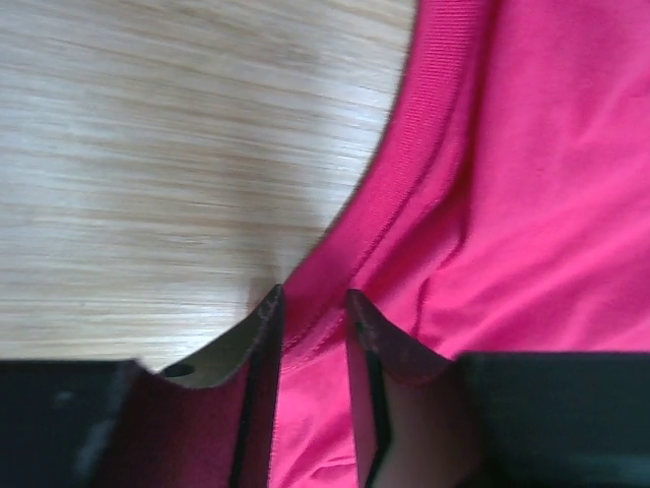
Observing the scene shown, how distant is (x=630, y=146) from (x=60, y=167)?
19.2 centimetres

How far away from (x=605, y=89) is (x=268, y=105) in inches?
4.40

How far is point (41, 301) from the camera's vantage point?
0.129 meters

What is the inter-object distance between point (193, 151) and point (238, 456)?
3.35 inches

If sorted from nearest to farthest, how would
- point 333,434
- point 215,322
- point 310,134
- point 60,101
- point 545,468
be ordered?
point 545,468
point 60,101
point 310,134
point 215,322
point 333,434

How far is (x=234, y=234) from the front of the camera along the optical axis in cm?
13.6

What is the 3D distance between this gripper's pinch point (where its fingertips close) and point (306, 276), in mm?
8

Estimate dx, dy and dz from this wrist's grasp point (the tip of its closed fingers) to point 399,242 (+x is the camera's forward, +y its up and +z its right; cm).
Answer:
(0.2, 2.0, 3.1)

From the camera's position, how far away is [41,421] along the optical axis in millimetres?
30

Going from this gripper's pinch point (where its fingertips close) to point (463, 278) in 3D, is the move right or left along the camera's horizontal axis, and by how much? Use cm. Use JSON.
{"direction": "right", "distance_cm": 5.9}

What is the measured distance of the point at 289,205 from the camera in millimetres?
136

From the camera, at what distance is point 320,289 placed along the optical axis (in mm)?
154

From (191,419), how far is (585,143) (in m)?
0.156

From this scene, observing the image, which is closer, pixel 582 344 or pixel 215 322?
pixel 215 322

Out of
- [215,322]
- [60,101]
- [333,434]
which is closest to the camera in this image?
[60,101]

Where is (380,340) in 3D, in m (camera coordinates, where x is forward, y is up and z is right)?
(0.093, -0.022, 0.013)

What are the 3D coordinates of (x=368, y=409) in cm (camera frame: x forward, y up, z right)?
(8.0, -3.3, 0.8)

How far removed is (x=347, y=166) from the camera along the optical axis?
0.440 feet

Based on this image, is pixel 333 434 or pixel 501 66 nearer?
pixel 501 66

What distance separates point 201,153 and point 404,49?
0.222 ft

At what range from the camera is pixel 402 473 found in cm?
6.3

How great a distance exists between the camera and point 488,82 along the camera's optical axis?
0.124 metres

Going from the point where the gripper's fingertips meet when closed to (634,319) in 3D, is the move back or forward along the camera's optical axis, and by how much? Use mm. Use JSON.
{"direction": "forward", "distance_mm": 52}

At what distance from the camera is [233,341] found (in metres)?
0.093

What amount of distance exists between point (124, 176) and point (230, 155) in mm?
31

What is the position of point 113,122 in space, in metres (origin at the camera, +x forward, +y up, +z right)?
(0.107, 0.033, -0.058)

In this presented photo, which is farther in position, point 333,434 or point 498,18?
point 333,434
